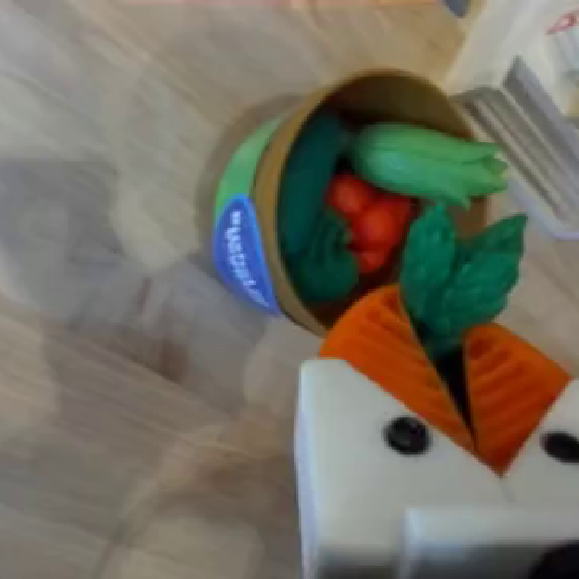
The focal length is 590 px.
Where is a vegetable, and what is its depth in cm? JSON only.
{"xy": [422, 163], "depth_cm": 30.3}
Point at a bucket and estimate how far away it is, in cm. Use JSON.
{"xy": [380, 95], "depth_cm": 30.2}
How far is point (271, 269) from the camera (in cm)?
26.4
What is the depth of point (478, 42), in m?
0.42
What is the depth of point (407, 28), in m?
0.41
